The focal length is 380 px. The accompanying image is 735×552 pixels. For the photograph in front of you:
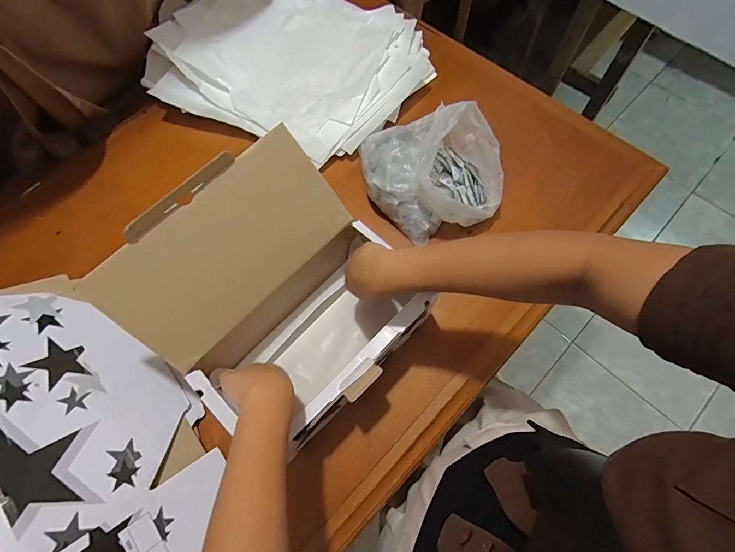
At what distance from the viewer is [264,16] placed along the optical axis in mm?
730

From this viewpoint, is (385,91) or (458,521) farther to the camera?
(385,91)

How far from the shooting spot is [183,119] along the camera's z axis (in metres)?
0.675

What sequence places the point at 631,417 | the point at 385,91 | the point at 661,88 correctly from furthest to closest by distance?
the point at 661,88 → the point at 631,417 → the point at 385,91

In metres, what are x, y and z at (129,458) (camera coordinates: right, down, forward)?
(-0.272, 0.208, 0.430)

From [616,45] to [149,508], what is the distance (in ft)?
6.646

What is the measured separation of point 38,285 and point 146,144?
0.984ft

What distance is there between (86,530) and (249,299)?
28.0 centimetres

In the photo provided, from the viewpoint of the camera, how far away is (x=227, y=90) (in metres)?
0.676

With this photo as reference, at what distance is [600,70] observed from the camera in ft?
5.010

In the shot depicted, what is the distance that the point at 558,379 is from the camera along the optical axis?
3.790ft

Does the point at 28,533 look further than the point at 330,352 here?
No

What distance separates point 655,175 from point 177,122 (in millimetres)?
818

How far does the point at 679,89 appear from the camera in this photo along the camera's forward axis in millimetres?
1539

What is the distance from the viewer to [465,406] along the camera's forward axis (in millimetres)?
508

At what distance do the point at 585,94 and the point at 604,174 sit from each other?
106.6cm

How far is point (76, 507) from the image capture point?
38.1cm

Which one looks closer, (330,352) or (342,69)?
(330,352)

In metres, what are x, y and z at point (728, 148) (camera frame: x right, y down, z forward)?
(1.394, -0.491, 1.452)

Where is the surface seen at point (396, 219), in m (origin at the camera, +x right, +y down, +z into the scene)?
(0.045, -0.088, 0.585)

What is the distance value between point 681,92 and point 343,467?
196.3cm

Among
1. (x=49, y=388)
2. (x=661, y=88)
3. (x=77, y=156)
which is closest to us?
(x=49, y=388)

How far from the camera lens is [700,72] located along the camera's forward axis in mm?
1544
